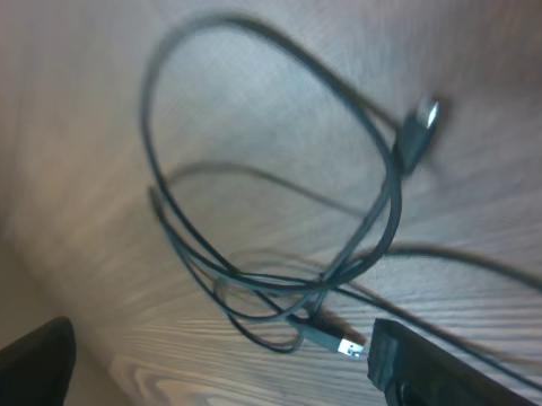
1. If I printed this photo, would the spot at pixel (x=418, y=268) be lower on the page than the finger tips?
no
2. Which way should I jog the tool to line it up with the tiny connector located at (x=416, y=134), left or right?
right
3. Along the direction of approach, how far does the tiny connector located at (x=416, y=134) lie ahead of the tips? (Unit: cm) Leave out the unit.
7
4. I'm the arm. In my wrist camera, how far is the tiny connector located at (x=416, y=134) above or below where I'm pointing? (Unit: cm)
4 up
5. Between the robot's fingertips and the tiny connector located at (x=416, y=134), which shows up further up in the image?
the tiny connector located at (x=416, y=134)
